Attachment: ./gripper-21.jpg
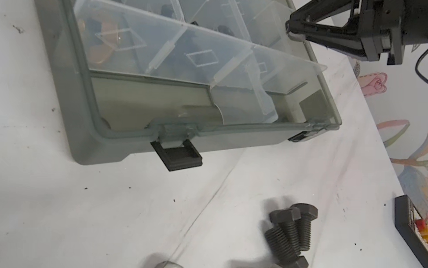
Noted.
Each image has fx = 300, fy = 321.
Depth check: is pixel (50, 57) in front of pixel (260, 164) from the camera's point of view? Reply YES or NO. YES
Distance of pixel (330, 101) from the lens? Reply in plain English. Approximately 35.9 cm.
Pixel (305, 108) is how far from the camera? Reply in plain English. Pixel (305, 108) sits about 37.9 cm away.
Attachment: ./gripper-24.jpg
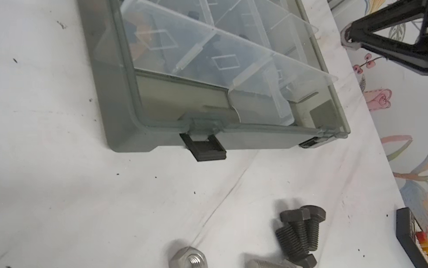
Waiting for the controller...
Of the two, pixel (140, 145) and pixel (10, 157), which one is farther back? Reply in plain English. I think pixel (140, 145).
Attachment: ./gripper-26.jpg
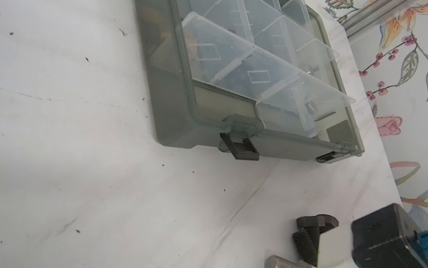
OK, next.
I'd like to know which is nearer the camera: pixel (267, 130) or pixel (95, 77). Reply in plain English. Pixel (95, 77), by the look of it.
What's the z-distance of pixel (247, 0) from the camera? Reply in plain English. Depth: 29.5 cm.
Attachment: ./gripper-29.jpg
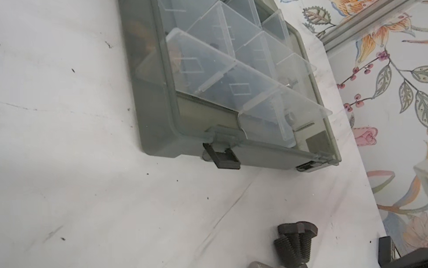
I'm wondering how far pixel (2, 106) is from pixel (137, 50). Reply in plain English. Just about 10.6 cm.
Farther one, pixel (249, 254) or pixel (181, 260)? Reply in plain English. pixel (249, 254)
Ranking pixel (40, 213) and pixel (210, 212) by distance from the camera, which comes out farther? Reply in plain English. Pixel (210, 212) is the more distant one.
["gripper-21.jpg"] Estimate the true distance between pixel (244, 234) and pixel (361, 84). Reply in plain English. Just about 57.6 cm.
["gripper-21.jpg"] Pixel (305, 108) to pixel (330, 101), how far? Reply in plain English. Best guess: 3.1 cm.
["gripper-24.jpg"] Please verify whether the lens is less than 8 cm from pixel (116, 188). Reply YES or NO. NO
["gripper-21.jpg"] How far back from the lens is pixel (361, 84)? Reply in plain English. I'd say 70.7 cm.
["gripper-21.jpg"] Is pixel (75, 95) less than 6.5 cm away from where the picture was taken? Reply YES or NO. NO
